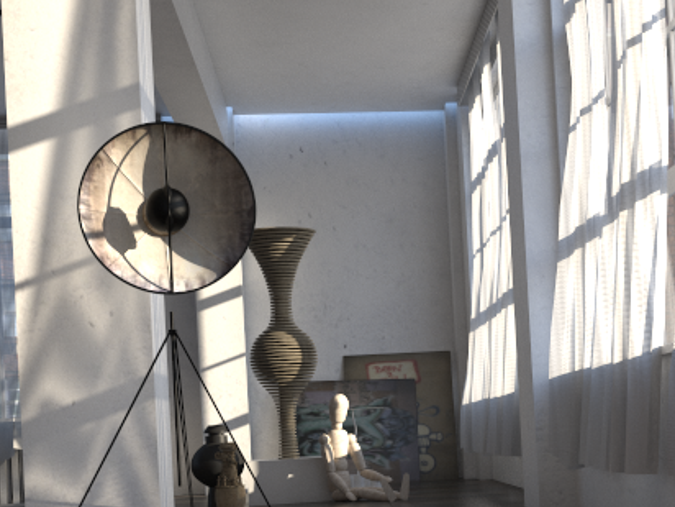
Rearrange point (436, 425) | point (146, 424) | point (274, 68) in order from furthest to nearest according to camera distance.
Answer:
point (436, 425), point (274, 68), point (146, 424)

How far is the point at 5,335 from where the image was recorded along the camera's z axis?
15.4 meters

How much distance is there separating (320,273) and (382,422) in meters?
1.74

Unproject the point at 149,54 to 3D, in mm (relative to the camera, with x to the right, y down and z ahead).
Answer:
(-897, -958, 7463)

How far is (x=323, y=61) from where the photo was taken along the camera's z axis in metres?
13.7

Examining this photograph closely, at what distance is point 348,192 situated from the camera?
15.9 meters

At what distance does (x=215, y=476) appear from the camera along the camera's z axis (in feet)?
40.4

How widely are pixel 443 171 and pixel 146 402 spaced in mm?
9534

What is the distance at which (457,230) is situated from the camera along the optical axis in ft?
50.9

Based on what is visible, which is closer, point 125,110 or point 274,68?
point 125,110

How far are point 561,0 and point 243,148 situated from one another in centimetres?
731

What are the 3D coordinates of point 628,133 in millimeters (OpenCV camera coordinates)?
(1281, -535, 6390)

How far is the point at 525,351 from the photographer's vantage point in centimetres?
918

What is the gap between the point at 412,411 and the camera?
15.5 m

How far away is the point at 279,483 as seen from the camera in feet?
39.8

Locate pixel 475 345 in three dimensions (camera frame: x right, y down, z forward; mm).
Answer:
(1265, 839, 13344)

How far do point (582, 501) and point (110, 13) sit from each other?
12.8ft

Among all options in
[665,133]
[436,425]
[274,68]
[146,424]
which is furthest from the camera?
[436,425]

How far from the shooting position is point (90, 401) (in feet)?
22.2

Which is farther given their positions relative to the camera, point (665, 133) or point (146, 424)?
point (146, 424)

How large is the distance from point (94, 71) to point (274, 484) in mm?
5868

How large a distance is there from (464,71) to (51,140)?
7.56 m

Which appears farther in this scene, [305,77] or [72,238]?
[305,77]
